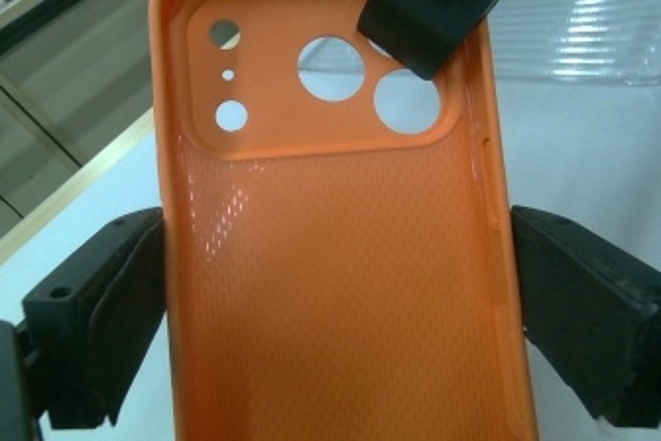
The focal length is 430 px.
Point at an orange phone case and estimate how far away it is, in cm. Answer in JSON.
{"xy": [347, 325], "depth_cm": 8.8}
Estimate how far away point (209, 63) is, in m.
0.094
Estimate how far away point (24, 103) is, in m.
1.261
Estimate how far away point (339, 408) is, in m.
0.085
